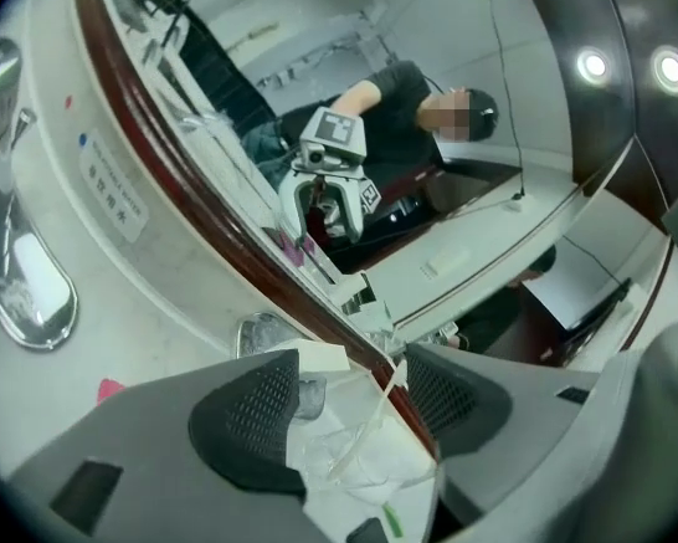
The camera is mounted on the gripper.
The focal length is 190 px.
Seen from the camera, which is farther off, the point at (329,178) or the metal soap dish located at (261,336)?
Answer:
point at (329,178)
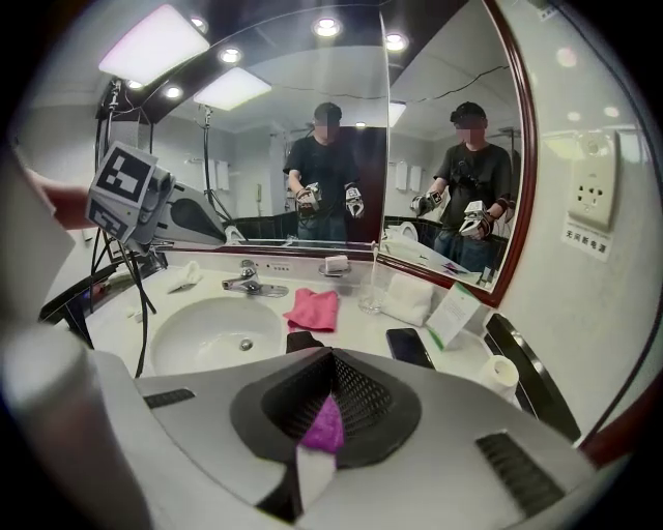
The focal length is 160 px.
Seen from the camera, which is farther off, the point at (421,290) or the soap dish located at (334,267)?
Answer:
soap dish located at (334,267)
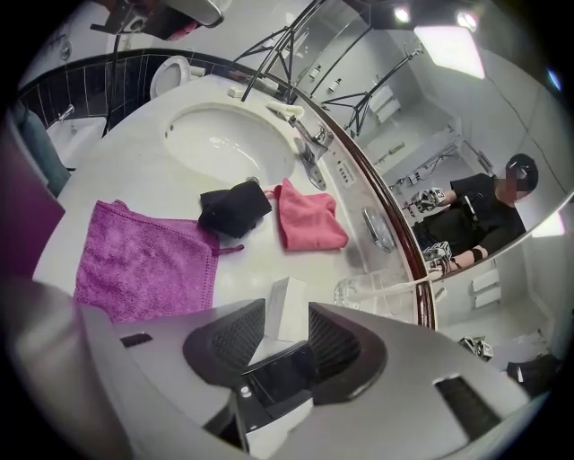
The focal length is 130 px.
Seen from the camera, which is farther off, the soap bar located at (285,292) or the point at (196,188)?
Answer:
point at (196,188)
